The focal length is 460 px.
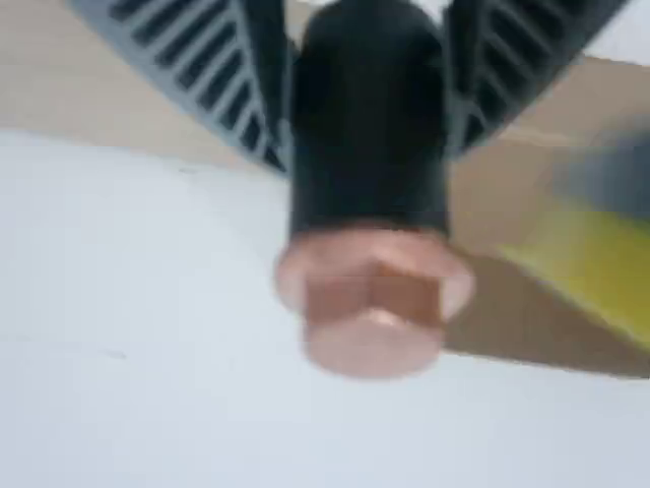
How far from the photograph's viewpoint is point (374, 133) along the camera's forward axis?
0.111m

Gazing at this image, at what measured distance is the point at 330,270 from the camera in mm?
101

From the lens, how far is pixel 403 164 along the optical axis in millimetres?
110

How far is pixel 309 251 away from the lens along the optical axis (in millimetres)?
102

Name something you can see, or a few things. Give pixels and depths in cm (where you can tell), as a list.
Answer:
- black sleeve (368, 192): 10.6 cm
- copper bolt (374, 305)

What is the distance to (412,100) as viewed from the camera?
0.116m

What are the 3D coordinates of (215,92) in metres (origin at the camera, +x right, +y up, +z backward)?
(-0.023, 0.033, -0.104)

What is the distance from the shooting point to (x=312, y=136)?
116mm

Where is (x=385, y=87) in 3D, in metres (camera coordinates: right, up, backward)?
(0.016, 0.037, -0.115)

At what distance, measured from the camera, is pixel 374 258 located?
0.098 metres

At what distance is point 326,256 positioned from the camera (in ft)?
0.331

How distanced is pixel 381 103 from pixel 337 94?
0.037ft

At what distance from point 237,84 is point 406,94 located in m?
0.042
